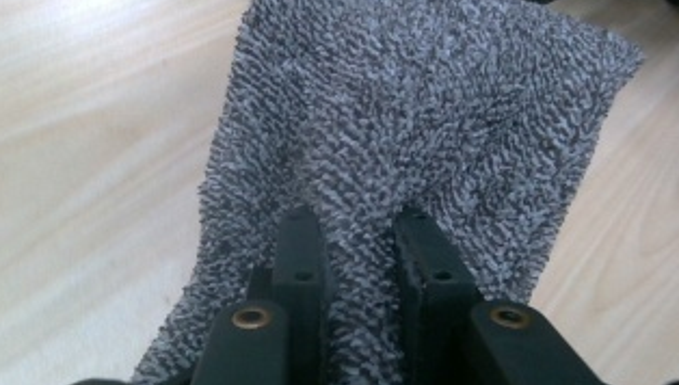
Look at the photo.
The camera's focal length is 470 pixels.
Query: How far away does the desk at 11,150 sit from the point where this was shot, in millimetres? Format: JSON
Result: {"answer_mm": 166}
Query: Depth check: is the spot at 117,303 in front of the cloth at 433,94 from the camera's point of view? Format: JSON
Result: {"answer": false}
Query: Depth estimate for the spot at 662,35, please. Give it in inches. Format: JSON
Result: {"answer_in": 11.6}
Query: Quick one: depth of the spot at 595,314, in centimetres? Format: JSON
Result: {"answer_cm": 19.3}
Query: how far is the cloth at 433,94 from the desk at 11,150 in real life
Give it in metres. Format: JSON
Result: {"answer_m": 0.156}
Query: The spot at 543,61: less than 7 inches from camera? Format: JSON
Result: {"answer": true}
